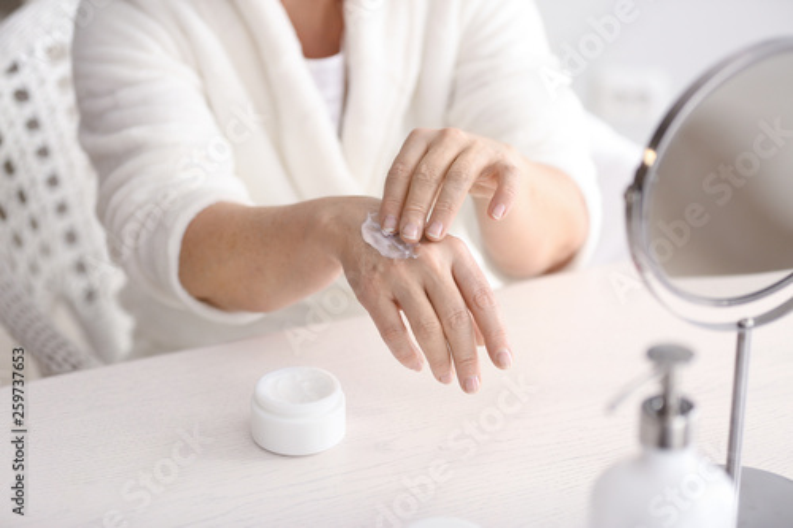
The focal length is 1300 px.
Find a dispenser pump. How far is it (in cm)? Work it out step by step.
Location: (668, 403)
Edges: (665, 447), (671, 344)
Span in pixels = sqrt((671 - 665)**2 + (447 - 344)**2) = 103 px
Actual span ~ 5.7 cm
Distance = focal length * actual span / span in pixels = 1300 * 5.7 / 103 = 71.9 cm
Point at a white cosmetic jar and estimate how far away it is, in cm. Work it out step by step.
Location: (297, 411)
Edges: (251, 417), (344, 405)
Span in pixels = sqrt((344 - 251)**2 + (417 - 405)**2) = 94 px
Actual span ~ 6.8 cm
Distance = focal length * actual span / span in pixels = 1300 * 6.8 / 94 = 94.0 cm
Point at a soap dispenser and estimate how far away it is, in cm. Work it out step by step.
Location: (665, 466)
Edges: (660, 527), (676, 346)
Span in pixels = sqrt((676 - 660)**2 + (527 - 346)**2) = 182 px
Actual span ~ 9.9 cm
Distance = focal length * actual span / span in pixels = 1300 * 9.9 / 182 = 70.7 cm
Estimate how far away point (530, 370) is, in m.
1.047
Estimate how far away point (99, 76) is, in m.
1.284
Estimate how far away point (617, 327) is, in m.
1.117
